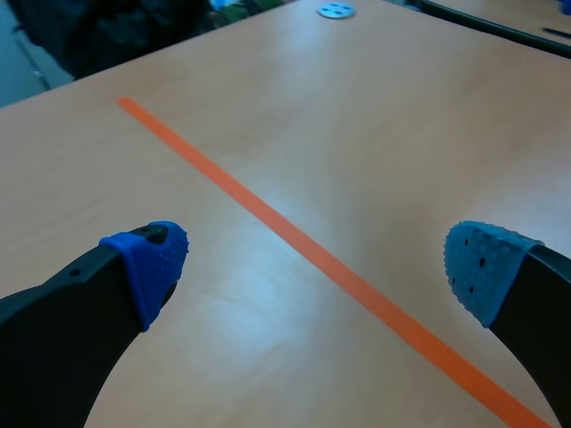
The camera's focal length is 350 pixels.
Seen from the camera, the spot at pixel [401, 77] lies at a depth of 49.0cm.
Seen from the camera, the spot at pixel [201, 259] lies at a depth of 31.2cm.
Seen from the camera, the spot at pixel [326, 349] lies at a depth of 26.3cm.
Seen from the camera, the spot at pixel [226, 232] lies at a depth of 32.9cm.
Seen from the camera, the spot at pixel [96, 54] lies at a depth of 71.9cm.
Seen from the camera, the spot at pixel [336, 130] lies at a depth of 41.9cm.
